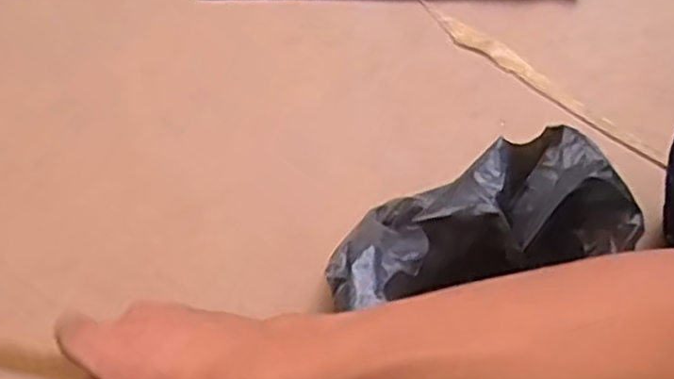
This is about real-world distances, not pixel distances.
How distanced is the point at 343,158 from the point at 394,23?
0.169 m

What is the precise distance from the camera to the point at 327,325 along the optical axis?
38.2 cm

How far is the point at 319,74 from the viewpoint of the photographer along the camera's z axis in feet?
2.215

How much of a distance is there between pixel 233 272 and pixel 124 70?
241 millimetres

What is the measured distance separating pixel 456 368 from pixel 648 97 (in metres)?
0.466

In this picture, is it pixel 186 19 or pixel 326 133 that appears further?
pixel 186 19

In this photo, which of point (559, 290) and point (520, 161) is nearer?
point (559, 290)

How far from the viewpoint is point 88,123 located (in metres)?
0.639

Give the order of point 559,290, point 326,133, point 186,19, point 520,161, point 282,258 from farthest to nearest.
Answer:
point 186,19 > point 326,133 > point 282,258 > point 520,161 > point 559,290

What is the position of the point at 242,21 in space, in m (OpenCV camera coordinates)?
(-0.089, -0.160, 0.700)

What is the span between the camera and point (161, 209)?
590 mm

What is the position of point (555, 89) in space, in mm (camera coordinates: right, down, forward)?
(206, -94, 685)

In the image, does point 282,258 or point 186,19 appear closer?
point 282,258

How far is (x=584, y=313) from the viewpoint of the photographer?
12.98 inches

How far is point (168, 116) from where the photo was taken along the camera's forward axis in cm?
64.8

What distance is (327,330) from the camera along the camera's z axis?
380 mm

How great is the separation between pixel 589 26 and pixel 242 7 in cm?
35.6

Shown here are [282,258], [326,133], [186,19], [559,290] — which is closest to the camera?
[559,290]

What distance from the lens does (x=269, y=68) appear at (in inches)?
26.47

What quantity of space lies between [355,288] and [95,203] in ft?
0.766

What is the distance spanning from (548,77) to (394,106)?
0.504 feet

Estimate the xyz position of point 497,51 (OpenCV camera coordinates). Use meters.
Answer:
(0.154, -0.132, 0.698)

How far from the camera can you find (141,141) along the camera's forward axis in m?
0.630
